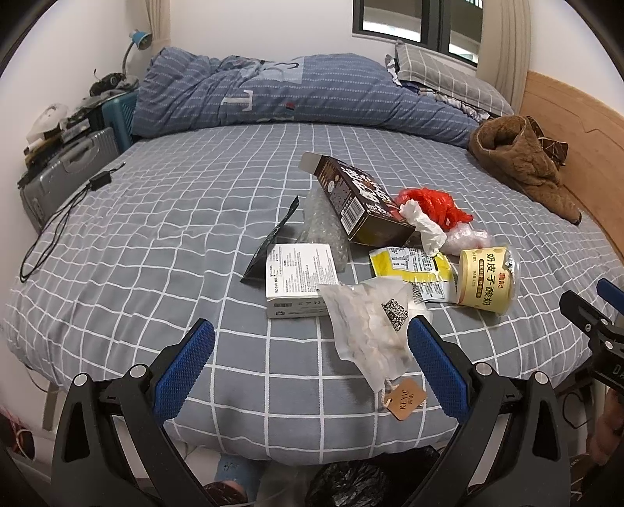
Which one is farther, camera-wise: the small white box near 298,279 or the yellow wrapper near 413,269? yellow wrapper
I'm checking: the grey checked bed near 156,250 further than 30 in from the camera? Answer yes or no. no
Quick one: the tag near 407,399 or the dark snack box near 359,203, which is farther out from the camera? dark snack box
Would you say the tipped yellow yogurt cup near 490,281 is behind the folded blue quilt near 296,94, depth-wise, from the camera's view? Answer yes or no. no
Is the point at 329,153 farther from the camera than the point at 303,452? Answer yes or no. yes
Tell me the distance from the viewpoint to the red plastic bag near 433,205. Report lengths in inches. 11.3
